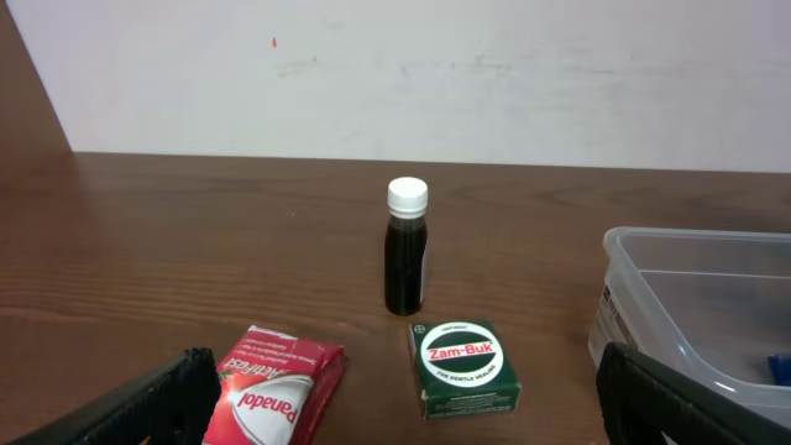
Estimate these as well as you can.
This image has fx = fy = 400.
Query: Would the horizontal pixel coordinate of the centre be larger than that of the container located at (x=696, y=300)?
Result: no
Query: Would shoving the container located at (x=696, y=300) rightward bring it closer to the middle of the picture?
Result: no
